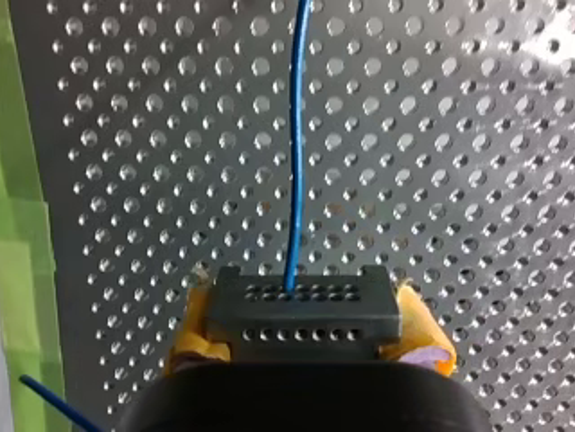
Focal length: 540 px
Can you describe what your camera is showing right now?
A dark block with rows of small holes sits between orange-yellow pads above a dimpled metallic surface, with a blue wire running up from the block and green tape along the left side.
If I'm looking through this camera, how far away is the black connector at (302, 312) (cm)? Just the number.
12.5
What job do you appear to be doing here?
Apparently handling a wired connector.
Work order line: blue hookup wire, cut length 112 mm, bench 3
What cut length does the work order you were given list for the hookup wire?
112 mm
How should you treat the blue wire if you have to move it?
Gently, without yanking or kinking it.
